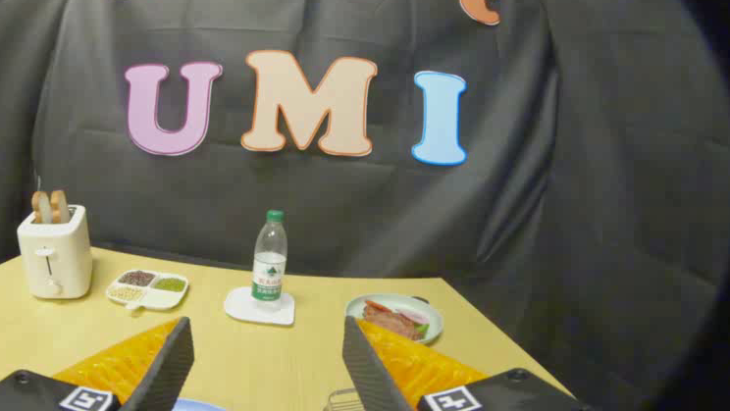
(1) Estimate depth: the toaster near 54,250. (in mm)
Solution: Its depth is about 361 millimeters.
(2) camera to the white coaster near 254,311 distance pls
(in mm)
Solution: 590 millimeters.
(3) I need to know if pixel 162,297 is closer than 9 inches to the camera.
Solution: nope
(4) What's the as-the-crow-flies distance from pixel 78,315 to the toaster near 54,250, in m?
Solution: My estimate is 0.147 meters.
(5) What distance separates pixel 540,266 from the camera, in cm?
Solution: Around 106.7 centimeters.
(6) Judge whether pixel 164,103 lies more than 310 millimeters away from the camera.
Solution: yep
